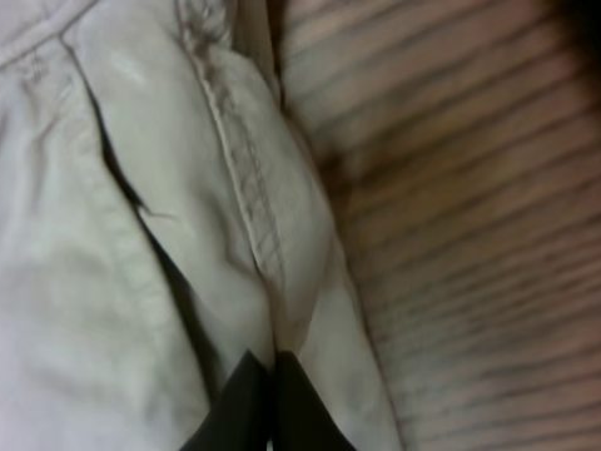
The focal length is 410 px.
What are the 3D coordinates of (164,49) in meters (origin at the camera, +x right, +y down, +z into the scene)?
(-0.043, -0.055, 0.124)

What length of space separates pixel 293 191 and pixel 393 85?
0.044 m

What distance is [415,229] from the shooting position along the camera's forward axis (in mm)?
132

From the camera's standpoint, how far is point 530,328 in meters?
0.136

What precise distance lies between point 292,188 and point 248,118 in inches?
1.04

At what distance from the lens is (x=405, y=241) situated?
133 millimetres

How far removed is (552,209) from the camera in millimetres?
127

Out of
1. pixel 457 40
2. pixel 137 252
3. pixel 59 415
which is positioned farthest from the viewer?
pixel 59 415

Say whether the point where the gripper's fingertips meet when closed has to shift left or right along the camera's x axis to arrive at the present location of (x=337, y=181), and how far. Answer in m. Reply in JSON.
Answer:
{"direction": "right", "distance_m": 0.019}

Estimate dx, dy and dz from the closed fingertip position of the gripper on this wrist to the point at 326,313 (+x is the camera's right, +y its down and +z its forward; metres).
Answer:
(0.016, -0.004, 0.045)

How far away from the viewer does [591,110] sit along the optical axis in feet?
0.395

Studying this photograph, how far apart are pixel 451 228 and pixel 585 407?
7.6cm

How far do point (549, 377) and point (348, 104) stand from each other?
0.362 ft

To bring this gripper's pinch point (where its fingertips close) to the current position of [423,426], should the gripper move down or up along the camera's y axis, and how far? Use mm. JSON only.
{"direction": "down", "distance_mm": 37}

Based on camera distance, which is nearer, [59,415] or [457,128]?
[457,128]

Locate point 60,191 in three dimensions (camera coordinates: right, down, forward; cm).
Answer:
(-8.6, -1.2, 13.9)

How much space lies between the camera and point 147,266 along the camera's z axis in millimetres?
143

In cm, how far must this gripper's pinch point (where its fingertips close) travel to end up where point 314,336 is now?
5.0

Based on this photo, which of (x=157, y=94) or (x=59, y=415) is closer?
(x=157, y=94)

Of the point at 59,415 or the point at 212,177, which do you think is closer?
the point at 212,177

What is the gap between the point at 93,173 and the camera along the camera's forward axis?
137mm

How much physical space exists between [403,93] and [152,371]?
133 mm

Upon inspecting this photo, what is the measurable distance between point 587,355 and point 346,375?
77 millimetres

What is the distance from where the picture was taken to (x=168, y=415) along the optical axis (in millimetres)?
157

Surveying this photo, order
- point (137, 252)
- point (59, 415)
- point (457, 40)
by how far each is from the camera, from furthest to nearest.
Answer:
1. point (59, 415)
2. point (137, 252)
3. point (457, 40)

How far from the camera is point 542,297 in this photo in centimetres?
13.4

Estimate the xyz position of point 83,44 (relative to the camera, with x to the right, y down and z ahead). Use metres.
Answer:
(-0.071, -0.059, 0.126)
